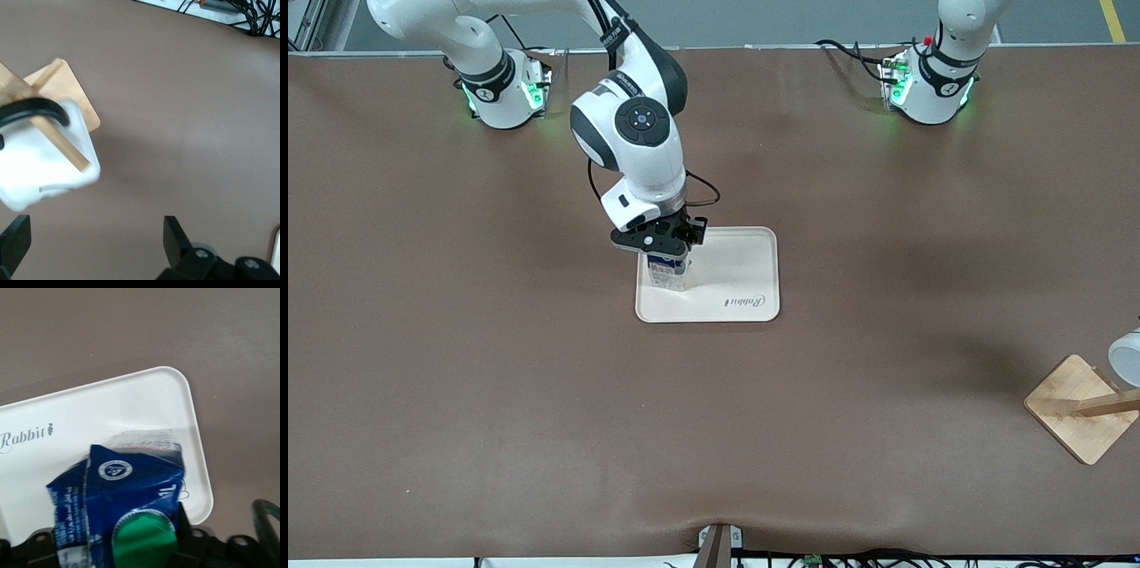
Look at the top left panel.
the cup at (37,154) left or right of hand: left
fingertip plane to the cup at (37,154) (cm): 2.6
